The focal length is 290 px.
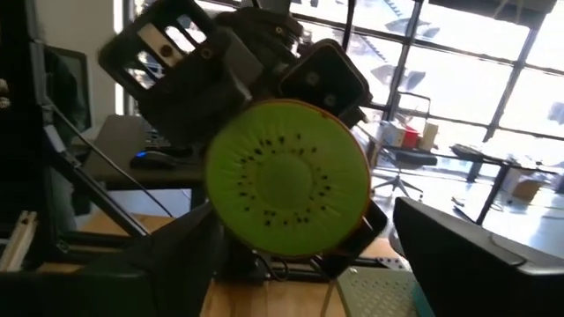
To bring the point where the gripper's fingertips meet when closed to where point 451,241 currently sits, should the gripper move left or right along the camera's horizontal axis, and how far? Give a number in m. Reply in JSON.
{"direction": "right", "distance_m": 0.033}

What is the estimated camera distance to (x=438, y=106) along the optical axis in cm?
357.8

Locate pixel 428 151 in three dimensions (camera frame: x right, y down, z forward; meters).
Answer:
(1.087, -0.048, 2.190)

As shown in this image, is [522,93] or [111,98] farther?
[522,93]

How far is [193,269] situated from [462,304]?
7.0cm

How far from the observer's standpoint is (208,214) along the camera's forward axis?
88mm

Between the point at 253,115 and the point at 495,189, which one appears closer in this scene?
the point at 253,115

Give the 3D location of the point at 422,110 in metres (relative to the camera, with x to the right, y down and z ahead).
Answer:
(1.550, -0.547, 3.266)

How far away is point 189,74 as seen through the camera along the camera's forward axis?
0.453ft

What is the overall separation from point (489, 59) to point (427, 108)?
108.5 cm

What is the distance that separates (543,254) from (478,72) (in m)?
4.246

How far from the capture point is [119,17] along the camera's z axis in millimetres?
2847

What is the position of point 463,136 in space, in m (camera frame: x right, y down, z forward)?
(2.297, -0.276, 3.692)

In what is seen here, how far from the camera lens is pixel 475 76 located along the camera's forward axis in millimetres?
3490

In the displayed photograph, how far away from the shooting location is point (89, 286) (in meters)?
0.042

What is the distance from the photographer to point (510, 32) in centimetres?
334.5

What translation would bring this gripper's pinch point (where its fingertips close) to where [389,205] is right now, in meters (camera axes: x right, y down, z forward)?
(1.101, 0.498, 2.985)

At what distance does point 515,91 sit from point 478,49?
0.745 meters

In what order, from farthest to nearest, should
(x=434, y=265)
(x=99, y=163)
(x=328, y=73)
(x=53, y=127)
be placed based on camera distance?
(x=99, y=163), (x=53, y=127), (x=328, y=73), (x=434, y=265)

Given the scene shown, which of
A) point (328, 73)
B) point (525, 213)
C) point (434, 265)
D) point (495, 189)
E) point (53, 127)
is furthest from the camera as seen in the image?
point (525, 213)

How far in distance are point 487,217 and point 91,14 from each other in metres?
4.537

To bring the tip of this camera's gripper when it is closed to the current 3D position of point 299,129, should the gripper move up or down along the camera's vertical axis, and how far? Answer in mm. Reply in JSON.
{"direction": "up", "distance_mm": 27}

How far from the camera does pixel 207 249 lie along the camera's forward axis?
0.281 ft

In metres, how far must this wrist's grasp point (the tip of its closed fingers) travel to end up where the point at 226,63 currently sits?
0.080

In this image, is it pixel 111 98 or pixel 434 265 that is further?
pixel 111 98

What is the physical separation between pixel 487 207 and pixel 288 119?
3.400 meters

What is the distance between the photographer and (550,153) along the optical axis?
381.0 cm
